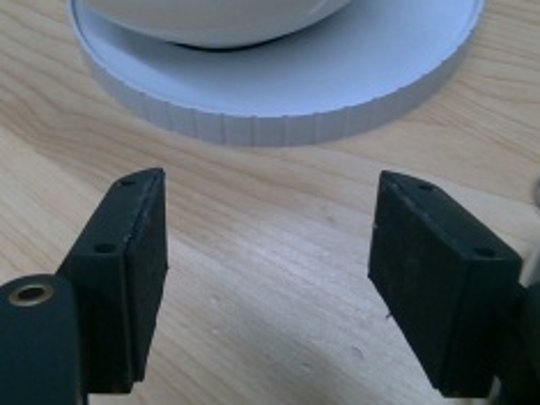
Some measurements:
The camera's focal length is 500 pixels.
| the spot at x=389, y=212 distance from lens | 10 cm |
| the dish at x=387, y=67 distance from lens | 17 cm |
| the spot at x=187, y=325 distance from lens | 14 cm |
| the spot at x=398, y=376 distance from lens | 13 cm |
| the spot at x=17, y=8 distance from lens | 22 cm |
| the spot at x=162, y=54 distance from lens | 18 cm |
